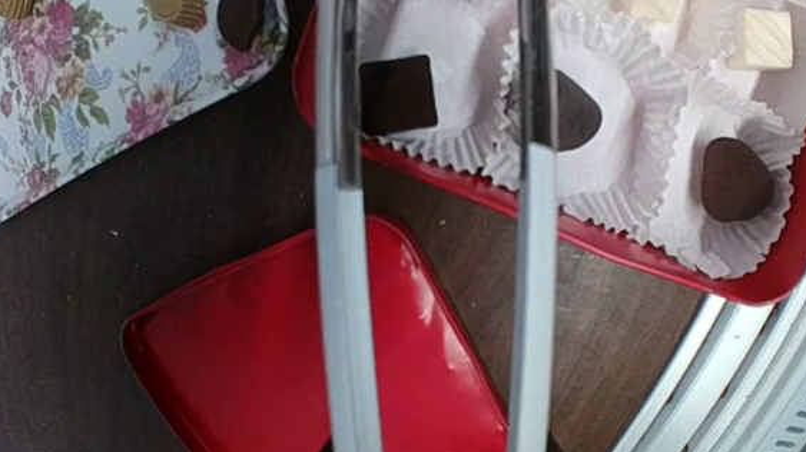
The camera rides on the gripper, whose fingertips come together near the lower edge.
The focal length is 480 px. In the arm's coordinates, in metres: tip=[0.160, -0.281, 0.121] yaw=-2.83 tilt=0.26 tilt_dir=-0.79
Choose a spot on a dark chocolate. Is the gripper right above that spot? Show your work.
Dark chocolate: at (739, 183)
Spot straight below the gripper: (471, 270)
Error right in the picture ≈ 0.105 m
Error up in the picture ≈ 0.044 m
Picture right, in the arm's axes = (cos(yaw), sin(yaw)) = (cos(-2.83), sin(-2.83)) = (-0.952, -0.307)
Picture up, in the arm's axes = (-sin(yaw), cos(yaw)) = (0.307, -0.952)
Move = error right × picture right + error up × picture up = 0.105 × (-0.952, -0.307) + 0.044 × (0.307, -0.952) = (-0.086, -0.074) m
Goal = tip + move = (0.160, -0.281) + (-0.086, -0.074) = (0.074, -0.355) m
Distance to move = √((-0.086)² + (-0.074)²) = 0.113 m
Lined up (within 0.02 m)? 0.113 ≥ 0.02, so no
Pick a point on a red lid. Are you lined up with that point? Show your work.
Red lid: at (226, 354)
Spot straight below the gripper: (471, 270)
Error right in the picture ≈ -0.125 m
Error up in the picture ≈ -0.055 m
Picture right, in the arm's axes = (cos(yaw), sin(yaw)) = (cos(-2.83), sin(-2.83)) = (-0.952, -0.307)
Picture up, in the arm's axes = (-sin(yaw), cos(yaw)) = (0.307, -0.952)
Move = error right × picture right + error up × picture up = -0.125 × (-0.952, -0.307) + (-0.055) × (0.307, -0.952) = (0.102, 0.091) m
Goal = tip + move = (0.160, -0.281) + (0.102, 0.091) = (0.262, -0.190) m
Distance to move = √(0.102² + 0.091²) = 0.137 m
Lined up (within 0.02 m)? 0.137 ≥ 0.02, so no
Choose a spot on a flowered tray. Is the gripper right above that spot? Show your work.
Flowered tray: at (70, 83)
Spot straight below the gripper: (471, 270)
Error right in the picture ≈ -0.208 m
Error up in the picture ≈ 0.089 m
Picture right, in the arm's axes = (cos(yaw), sin(yaw)) = (cos(-2.83), sin(-2.83)) = (-0.952, -0.307)
Picture up, in the arm's axes = (-sin(yaw), cos(yaw)) = (0.307, -0.952)
Move = error right × picture right + error up × picture up = -0.208 × (-0.952, -0.307) + 0.089 × (0.307, -0.952) = (0.225, -0.021) m
Goal = tip + move = (0.160, -0.281) + (0.225, -0.021) = (0.385, -0.302) m
Distance to move = √(0.225² + (-0.021)²) = 0.226 m
Lined up (within 0.02 m)? 0.226 ≥ 0.02, so no
